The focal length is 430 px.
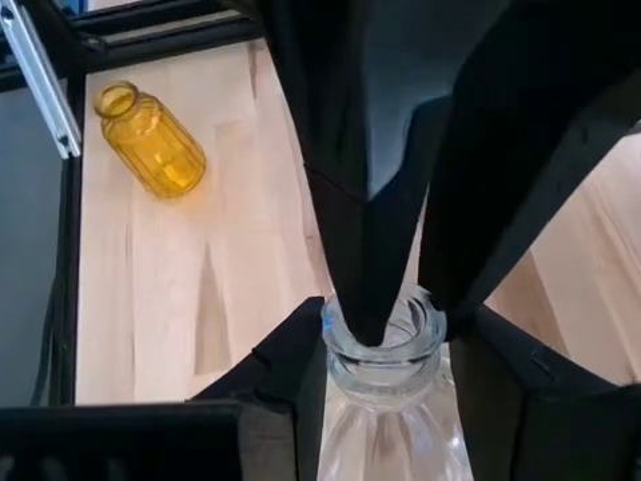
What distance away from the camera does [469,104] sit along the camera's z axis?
8.6 cm

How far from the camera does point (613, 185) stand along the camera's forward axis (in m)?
0.379

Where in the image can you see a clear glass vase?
[383,393]

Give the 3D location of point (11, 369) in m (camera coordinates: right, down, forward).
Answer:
(-0.257, 0.107, 0.371)

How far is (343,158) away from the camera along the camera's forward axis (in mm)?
68

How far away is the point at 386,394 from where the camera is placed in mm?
96

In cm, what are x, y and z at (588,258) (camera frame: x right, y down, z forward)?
(23.0, 1.5, 35.9)

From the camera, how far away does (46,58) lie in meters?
0.441

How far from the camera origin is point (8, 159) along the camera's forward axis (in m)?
0.461

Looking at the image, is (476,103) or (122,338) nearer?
(476,103)

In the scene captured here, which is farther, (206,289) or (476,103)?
(206,289)

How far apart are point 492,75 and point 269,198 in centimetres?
34.1

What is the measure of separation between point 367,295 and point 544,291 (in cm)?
32.5

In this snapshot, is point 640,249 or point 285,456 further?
point 640,249

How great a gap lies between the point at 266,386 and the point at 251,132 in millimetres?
403

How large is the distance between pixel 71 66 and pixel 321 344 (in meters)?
0.536

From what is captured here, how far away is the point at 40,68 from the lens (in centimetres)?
43.7

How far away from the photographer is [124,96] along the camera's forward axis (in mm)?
351
